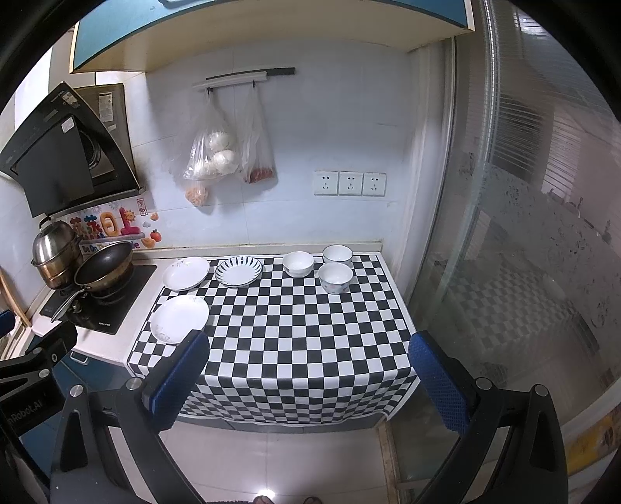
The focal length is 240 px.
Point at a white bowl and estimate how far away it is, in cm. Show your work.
Location: (298, 263)
Edges: (283, 264), (313, 264)
Apparent size = 313 − 283 = 30 px
Physical size ≈ 11.6 cm
Distance = focal length × physical size ÷ apparent size = 240 × 11.6 ÷ 30 = 92.8 cm
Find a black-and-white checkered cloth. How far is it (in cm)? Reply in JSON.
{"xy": [296, 352], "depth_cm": 61.0}
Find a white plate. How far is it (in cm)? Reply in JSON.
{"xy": [182, 314], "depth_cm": 69.9}
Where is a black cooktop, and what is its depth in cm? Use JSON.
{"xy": [113, 310], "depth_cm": 67.6}
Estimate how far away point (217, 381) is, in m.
0.541
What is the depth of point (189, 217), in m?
0.882
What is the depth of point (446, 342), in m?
0.662
